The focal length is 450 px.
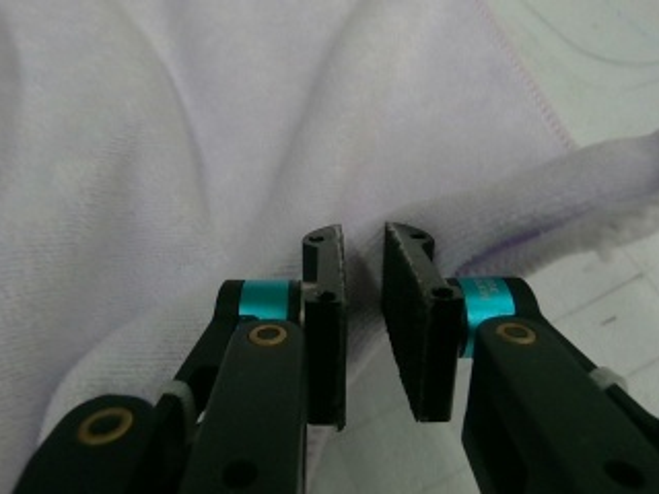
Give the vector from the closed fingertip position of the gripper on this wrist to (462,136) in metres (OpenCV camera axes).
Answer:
(0.032, -0.037, 0.014)

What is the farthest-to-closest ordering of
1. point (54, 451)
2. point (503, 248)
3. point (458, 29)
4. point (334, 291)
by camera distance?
point (458, 29)
point (503, 248)
point (334, 291)
point (54, 451)

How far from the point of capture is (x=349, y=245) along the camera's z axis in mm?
107

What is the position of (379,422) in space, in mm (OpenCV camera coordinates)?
(12, 44, 111)

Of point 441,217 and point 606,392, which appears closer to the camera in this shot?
point 606,392

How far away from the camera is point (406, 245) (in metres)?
0.09

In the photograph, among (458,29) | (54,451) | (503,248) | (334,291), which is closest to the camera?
(54,451)

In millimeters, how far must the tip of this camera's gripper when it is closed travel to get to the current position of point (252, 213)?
30

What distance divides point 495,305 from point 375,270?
32 mm

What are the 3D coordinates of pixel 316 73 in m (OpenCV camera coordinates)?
(-0.005, -0.059, 0.151)

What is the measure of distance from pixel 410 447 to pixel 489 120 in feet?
0.30

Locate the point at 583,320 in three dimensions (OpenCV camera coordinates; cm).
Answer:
(6.7, 1.9, 11.9)

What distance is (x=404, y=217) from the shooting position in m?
0.11

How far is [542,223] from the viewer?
0.10 meters

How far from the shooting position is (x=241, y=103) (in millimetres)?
150

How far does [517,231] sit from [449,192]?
0.02 meters

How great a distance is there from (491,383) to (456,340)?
12 mm

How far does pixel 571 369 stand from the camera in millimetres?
61

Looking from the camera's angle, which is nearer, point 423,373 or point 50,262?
point 423,373

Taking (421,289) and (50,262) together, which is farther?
(50,262)

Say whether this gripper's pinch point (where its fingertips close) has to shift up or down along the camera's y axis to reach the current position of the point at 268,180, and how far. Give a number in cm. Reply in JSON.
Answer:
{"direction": "up", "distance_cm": 2.6}

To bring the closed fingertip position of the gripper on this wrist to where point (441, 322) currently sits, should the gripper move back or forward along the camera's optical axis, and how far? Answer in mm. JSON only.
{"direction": "back", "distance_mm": 38}

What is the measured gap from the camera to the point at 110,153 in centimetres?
12.6

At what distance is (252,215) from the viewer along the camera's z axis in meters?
0.12

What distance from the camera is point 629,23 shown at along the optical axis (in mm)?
155

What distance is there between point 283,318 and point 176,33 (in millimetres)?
132
